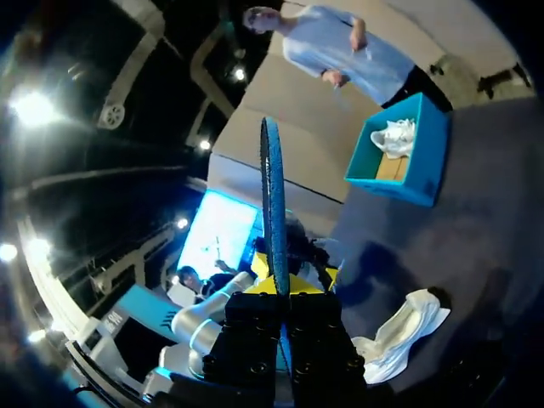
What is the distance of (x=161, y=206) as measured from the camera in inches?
143.74

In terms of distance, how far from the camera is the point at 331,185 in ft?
6.22

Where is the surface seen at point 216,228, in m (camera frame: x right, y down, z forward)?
(-0.740, 0.209, 1.849)

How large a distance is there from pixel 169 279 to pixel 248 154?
152.51 inches

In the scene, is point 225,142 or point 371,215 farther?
point 225,142

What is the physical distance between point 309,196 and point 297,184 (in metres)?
0.19

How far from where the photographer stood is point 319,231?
2191 millimetres

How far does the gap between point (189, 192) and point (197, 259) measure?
2789 mm

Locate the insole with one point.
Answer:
(272, 213)

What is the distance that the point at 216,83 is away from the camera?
3.48 meters

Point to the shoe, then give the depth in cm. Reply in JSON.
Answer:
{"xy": [398, 139], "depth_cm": 46.1}

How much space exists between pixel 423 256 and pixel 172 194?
15.659 ft

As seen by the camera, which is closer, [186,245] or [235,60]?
[186,245]

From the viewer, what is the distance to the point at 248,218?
1.95 meters

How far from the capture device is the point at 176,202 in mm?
3915

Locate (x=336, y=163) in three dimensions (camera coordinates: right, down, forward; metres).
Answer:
(0.588, -0.515, 1.920)

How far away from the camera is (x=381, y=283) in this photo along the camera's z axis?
460 mm

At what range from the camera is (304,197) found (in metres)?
1.92

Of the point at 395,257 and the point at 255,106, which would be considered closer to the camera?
the point at 395,257
